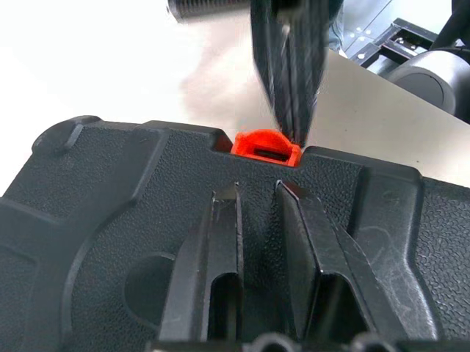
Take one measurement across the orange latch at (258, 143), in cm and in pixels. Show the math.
True size ≈ 2.9 cm
Endpoints: (235, 139), (301, 152)
Size in the image = √((301 - 235)² + (152 - 139)²) = 67 px
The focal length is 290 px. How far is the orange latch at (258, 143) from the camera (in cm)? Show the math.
Distance = focal length × true size / size in the image = 290 × 2.9 / 67 = 12.6 cm
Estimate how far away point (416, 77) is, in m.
0.292
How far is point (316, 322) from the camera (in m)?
0.065
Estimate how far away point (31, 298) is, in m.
0.111
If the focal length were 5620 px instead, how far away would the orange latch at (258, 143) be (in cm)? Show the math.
Distance = focal length × true size / size in the image = 5620 × 2.9 / 67 = 243.3 cm
